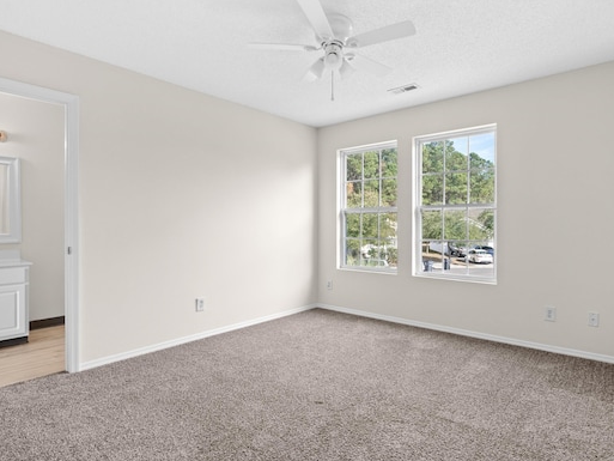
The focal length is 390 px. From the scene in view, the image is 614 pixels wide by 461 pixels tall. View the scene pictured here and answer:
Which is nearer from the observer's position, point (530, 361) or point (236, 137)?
point (530, 361)

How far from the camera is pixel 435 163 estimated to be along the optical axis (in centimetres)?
443

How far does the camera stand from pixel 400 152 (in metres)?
4.62

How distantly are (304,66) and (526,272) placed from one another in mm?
2843

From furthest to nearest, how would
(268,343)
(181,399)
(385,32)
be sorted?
1. (268,343)
2. (181,399)
3. (385,32)

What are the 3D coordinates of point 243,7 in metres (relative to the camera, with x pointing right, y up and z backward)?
(-0.40, 1.43, -2.53)

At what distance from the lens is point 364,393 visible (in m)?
2.77

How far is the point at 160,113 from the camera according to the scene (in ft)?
12.7

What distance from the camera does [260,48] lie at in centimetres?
253

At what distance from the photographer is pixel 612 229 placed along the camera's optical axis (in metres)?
3.12

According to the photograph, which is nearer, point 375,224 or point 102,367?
point 102,367

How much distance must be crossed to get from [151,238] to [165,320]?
0.81 m

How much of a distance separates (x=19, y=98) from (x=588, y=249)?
20.1 ft

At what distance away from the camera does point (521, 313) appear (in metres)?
3.67

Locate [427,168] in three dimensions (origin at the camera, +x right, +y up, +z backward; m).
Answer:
(1.44, 0.74, -4.50)

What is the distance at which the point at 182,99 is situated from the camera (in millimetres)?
4043

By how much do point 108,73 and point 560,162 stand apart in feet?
13.5

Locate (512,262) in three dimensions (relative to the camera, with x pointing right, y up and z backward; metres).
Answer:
(2.05, -0.32, -3.72)

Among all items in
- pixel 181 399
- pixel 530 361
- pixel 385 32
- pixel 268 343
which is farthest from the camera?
pixel 268 343

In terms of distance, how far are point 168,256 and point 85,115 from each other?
4.70ft

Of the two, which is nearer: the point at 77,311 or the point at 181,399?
the point at 181,399

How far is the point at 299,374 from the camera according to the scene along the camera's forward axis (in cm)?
315

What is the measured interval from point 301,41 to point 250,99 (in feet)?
5.05
